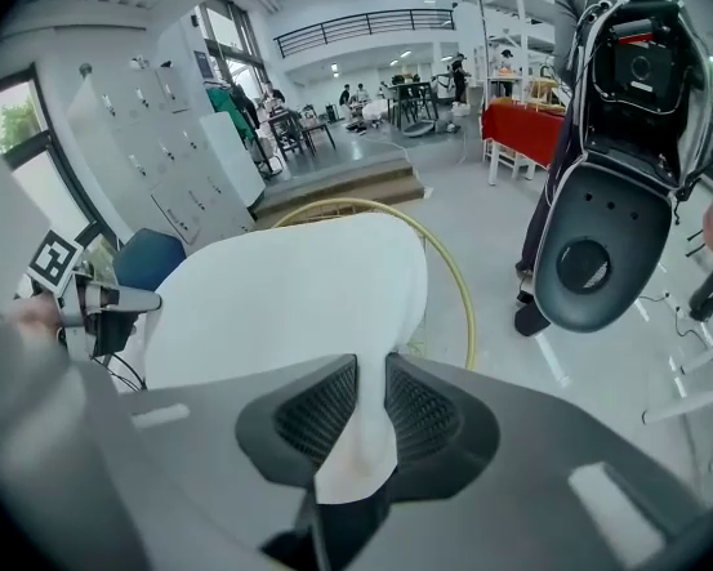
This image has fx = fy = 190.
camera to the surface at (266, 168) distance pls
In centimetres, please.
Roughly 249.9 cm.
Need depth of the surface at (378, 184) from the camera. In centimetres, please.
Maybe 176.6 cm.
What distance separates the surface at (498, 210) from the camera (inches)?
Close to 49.2 in.
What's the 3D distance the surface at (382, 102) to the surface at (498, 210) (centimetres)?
458.7 cm or so.
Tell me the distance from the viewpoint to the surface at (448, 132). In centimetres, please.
About 198.2 cm from the camera.
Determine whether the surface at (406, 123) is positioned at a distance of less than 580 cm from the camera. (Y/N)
Y
